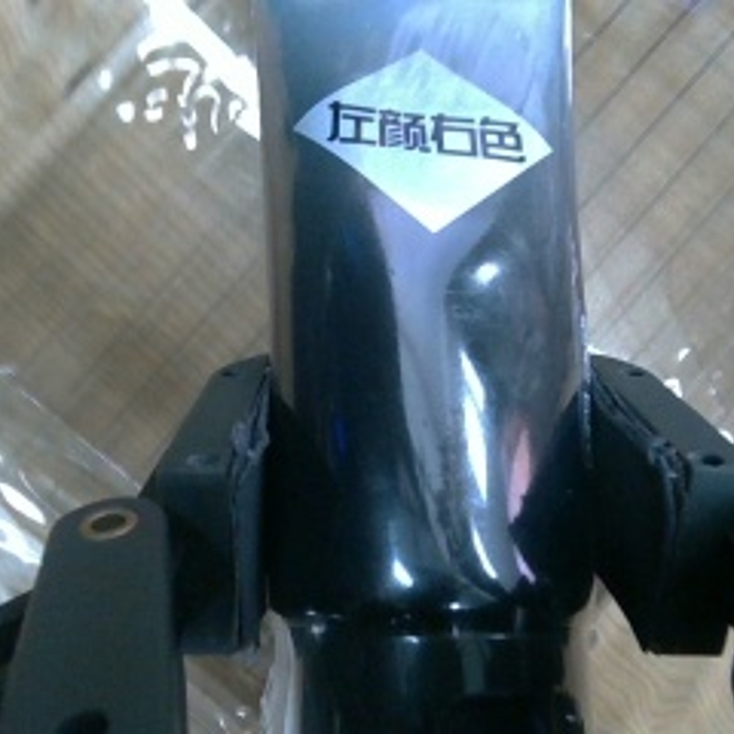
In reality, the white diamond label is 2.1 centimetres wide.
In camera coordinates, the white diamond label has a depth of 7.8 centimetres.
